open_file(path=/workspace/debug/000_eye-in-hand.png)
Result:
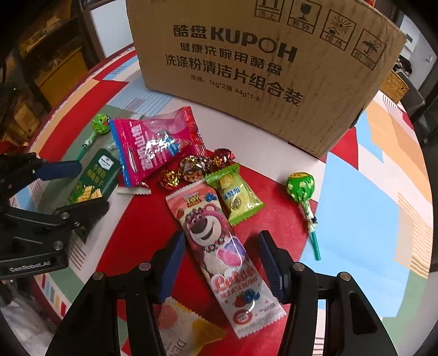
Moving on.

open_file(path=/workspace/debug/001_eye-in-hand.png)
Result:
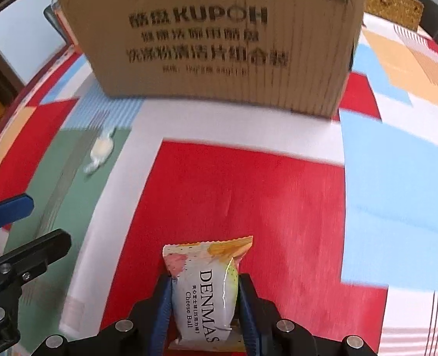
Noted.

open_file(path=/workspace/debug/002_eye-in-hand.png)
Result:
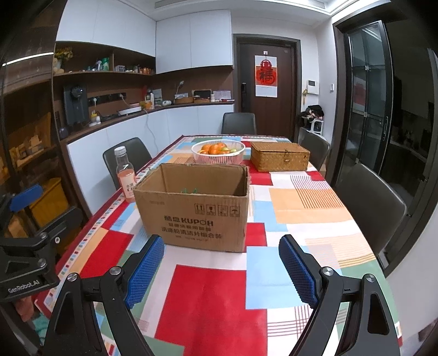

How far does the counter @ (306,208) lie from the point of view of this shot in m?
0.481 m

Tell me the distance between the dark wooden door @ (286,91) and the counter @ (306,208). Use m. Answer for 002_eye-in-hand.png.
2.332 m

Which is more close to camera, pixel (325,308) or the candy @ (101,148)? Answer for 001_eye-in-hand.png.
pixel (325,308)

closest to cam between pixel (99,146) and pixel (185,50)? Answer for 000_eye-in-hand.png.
pixel (185,50)

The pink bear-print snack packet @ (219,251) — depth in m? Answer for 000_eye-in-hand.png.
0.109 m

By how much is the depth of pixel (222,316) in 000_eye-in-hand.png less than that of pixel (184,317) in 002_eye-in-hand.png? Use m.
0.127 m

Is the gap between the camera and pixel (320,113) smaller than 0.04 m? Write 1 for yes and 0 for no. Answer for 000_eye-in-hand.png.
0

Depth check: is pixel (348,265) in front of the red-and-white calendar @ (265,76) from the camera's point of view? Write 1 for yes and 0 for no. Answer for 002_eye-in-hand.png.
1

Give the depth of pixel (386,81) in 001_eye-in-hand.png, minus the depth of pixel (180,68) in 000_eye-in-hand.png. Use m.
0.098 m

